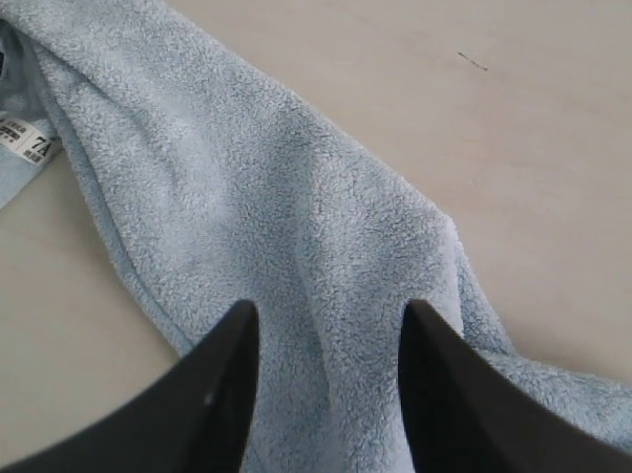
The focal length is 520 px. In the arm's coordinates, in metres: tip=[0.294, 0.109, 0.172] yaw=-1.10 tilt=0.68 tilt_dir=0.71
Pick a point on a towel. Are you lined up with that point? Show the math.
Towel: at (262, 221)
Spot straight below the gripper: (387, 350)
Error right in the image ≈ -0.067 m
Error up in the image ≈ 0.069 m
Image right, in the arm's axes = (cos(yaw), sin(yaw)) = (cos(-1.10), sin(-1.10)) = (0.454, -0.891)
Image up, in the arm's axes = (-sin(yaw), cos(yaw)) = (0.891, 0.454)
Move = error right * image right + error up * image up = -0.067 * (0.454, -0.891) + 0.069 * (0.891, 0.454) = (0.031, 0.091) m
Target = tip + move = (0.294, 0.109) + (0.031, 0.091) = (0.325, 0.200) m
Distance to move = sqrt(0.031^2 + 0.091^2) = 0.096 m
Lined up (within 0.02 m)? 0.096 >= 0.02, so no
